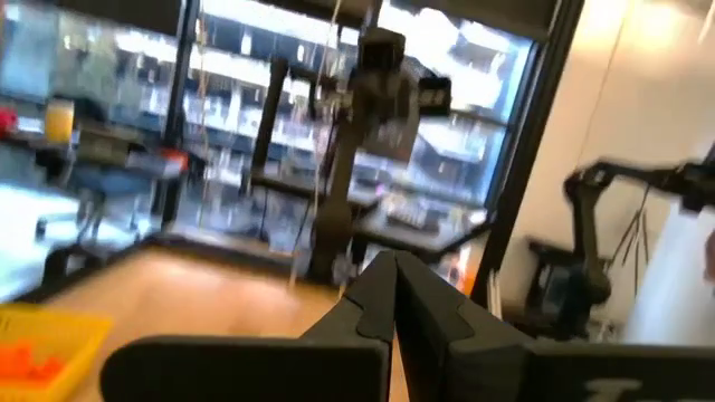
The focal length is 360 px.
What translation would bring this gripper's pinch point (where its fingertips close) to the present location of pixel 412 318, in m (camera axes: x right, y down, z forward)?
(0.001, 0.005, -0.032)

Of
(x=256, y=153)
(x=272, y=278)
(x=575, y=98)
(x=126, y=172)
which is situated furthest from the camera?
(x=575, y=98)

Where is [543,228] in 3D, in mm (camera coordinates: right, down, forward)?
(1678, 219, 3303)

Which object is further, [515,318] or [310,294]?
[515,318]

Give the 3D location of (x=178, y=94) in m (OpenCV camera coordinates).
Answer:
(-1.700, -1.026, 3.338)

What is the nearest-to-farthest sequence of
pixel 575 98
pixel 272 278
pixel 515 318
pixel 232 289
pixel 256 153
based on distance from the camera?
pixel 232 289 < pixel 272 278 < pixel 515 318 < pixel 256 153 < pixel 575 98

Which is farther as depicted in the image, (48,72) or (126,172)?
(48,72)

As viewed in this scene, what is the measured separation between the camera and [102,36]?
319.1 centimetres

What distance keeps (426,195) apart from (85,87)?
3380 millimetres

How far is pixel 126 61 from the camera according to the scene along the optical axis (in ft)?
10.65

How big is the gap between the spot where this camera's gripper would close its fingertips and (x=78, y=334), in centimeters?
44.4

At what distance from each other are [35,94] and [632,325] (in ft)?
19.30

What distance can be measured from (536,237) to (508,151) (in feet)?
3.00

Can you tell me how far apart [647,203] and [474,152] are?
5.531 ft

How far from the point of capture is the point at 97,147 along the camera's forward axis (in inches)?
72.41

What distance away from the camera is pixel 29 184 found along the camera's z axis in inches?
124.82

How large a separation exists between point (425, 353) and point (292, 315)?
60.4 centimetres

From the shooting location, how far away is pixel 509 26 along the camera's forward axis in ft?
10.69

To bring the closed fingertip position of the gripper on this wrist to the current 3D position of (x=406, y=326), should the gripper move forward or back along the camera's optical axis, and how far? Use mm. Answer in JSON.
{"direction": "back", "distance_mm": 25}

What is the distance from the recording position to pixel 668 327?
296.1cm

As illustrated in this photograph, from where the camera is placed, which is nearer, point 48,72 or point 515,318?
point 515,318

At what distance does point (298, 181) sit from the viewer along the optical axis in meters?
1.27

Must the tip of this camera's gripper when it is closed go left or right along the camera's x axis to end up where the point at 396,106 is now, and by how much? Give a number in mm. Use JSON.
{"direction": "right", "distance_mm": 34}

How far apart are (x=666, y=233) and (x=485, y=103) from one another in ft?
6.80

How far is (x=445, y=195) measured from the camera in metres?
3.79

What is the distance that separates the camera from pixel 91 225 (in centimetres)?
275.2

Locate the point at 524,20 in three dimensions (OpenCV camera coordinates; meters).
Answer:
(1.489, -1.674, 3.257)
